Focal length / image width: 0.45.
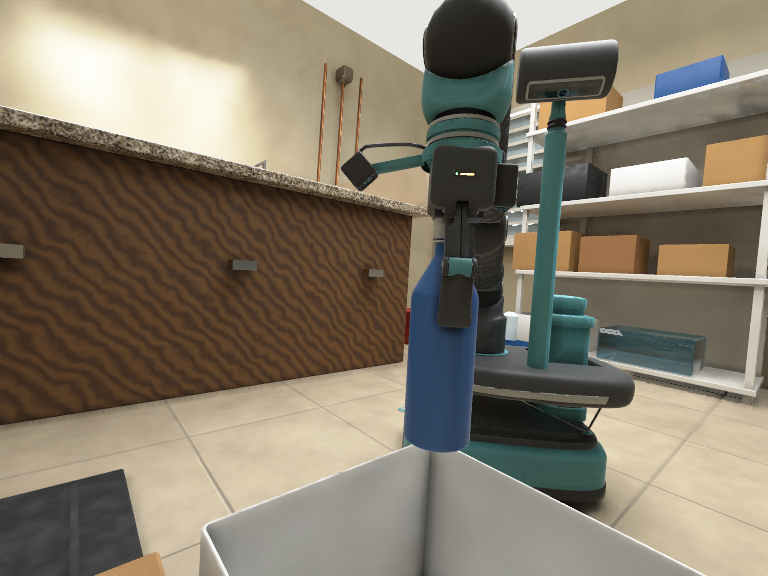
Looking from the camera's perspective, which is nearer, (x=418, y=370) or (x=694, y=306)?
(x=418, y=370)

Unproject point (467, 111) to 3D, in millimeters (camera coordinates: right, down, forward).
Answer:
(68, -143, 292)

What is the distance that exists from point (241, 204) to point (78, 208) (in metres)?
0.535

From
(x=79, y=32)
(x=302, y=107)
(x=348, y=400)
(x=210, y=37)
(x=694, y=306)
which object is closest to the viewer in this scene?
(x=348, y=400)

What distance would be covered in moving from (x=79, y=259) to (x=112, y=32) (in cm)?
183.4

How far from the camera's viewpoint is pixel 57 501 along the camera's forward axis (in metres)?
0.765

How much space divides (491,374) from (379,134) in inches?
125.03

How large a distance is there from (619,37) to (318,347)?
3192mm

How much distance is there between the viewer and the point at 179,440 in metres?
1.091

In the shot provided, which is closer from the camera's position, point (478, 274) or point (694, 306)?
point (478, 274)

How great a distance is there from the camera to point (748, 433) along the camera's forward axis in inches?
56.23

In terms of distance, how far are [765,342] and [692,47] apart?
1.960 metres

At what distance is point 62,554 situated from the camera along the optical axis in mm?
631

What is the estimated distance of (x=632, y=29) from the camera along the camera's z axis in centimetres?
267.5

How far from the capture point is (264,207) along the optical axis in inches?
62.73

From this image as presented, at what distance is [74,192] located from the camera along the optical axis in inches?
46.50

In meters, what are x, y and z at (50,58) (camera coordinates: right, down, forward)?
(-1.848, -1.272, 1.998)

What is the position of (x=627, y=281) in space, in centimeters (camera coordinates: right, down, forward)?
(177.0, -4.7, 262.0)

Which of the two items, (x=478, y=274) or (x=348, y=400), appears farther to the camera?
(x=348, y=400)

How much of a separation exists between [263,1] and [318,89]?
684mm

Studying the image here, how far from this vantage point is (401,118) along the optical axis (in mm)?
3691

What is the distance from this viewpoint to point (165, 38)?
2336mm

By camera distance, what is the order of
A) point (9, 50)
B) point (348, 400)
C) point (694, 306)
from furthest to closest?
point (694, 306) > point (9, 50) > point (348, 400)
